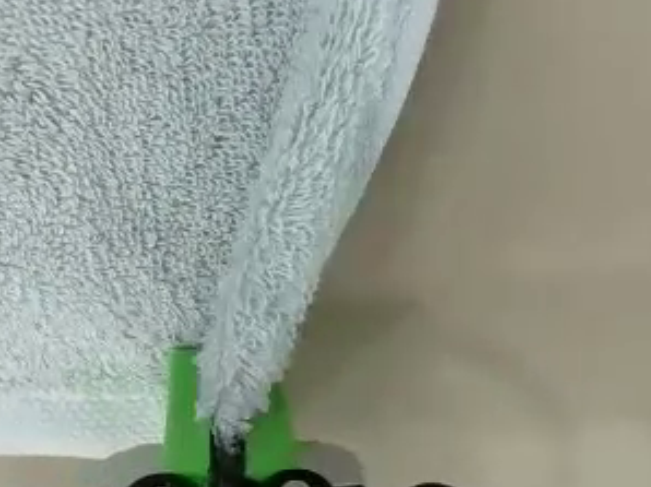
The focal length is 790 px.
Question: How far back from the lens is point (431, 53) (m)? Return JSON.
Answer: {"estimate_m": 0.130}

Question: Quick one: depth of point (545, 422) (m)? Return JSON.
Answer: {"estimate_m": 0.165}

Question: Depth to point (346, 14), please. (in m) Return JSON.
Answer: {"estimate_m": 0.123}

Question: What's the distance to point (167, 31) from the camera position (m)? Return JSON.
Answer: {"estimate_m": 0.130}

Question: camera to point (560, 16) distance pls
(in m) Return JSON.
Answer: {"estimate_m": 0.128}

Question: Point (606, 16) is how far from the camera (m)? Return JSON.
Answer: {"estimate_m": 0.128}

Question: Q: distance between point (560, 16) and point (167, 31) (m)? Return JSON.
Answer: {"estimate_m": 0.067}

